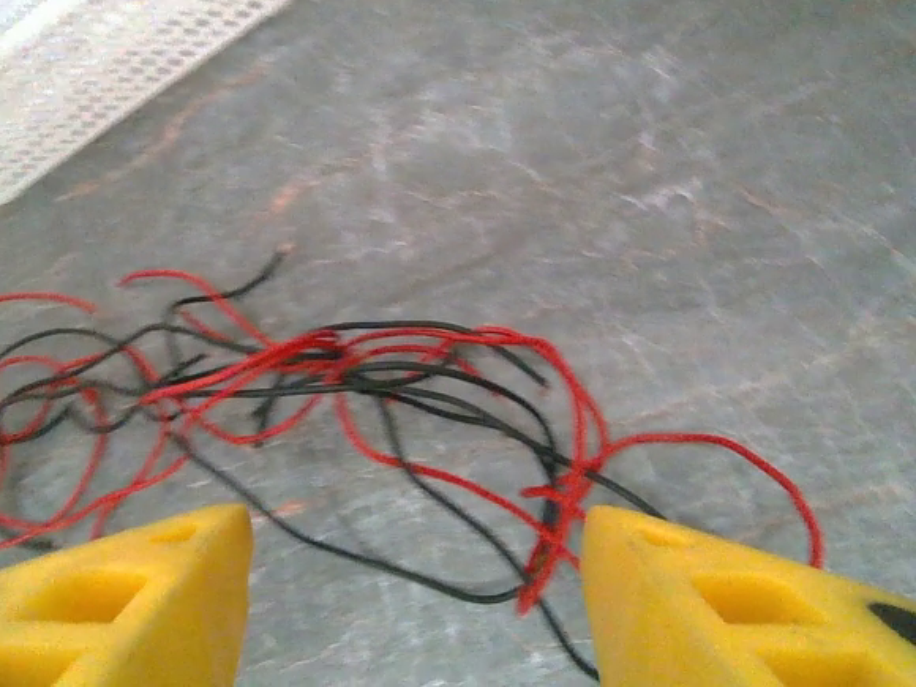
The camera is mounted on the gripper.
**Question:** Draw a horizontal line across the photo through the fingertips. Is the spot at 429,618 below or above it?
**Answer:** In the photo, the spot at 429,618 is below the fingertips.

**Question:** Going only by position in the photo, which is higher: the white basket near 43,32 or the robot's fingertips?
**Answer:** In the photo, the white basket near 43,32 appears higher than the robot's fingertips.

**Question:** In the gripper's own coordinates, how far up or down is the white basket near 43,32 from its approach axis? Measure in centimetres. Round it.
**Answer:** Go 6 cm up.

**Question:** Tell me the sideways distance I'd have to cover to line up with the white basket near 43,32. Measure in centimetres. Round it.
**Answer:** My estimate is 19 cm to the left.

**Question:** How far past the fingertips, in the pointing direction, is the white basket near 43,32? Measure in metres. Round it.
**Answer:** Roughly 0.27 m.

